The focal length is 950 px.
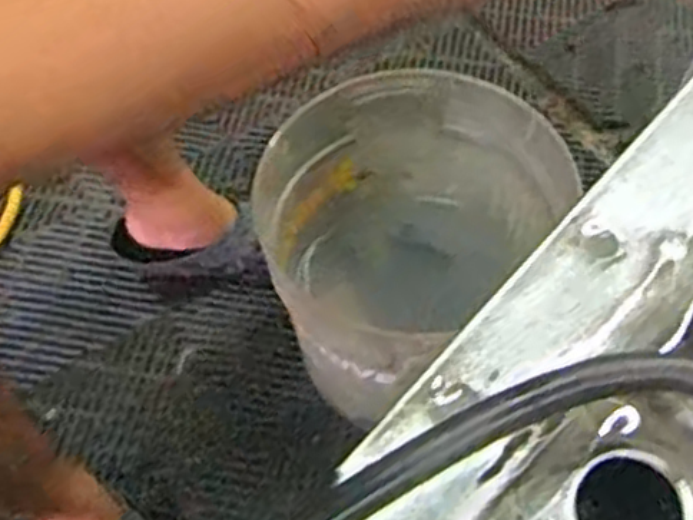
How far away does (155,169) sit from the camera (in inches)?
38.76

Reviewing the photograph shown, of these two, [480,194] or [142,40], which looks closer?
[142,40]

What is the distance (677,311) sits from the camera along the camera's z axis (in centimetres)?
16.8

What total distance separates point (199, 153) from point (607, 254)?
1138mm

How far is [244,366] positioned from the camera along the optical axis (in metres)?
1.110

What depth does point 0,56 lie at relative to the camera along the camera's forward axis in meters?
0.243

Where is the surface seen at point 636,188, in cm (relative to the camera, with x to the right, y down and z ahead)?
(5.7, -1.4, 18.1)

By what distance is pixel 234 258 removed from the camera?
1.123 meters

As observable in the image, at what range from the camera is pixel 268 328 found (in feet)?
3.683

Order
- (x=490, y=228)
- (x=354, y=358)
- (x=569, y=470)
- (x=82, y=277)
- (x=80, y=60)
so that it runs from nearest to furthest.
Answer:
(x=569, y=470), (x=80, y=60), (x=354, y=358), (x=490, y=228), (x=82, y=277)

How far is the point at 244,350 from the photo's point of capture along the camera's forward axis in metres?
1.118

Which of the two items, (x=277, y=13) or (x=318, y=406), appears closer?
(x=277, y=13)

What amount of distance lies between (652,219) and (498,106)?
802mm

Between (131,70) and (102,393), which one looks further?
(102,393)

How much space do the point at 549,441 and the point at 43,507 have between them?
76.7 centimetres

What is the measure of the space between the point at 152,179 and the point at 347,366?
0.926 feet

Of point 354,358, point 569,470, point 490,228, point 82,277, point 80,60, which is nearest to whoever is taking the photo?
point 569,470

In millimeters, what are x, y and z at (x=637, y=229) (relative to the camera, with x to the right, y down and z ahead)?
(55, -6, 177)

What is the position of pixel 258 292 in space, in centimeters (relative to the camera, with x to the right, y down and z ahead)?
(-10.4, 3.9, 112.9)

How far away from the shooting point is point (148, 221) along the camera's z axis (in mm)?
1079

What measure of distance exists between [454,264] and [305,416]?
0.784ft

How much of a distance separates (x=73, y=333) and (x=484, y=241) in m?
0.492

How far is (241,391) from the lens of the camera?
109.5 cm
